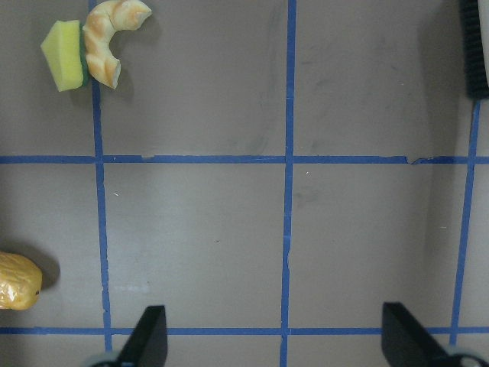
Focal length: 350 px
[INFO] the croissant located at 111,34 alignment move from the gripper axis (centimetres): 17.2 left; 20.9 up
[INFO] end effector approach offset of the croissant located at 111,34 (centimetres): 27.5
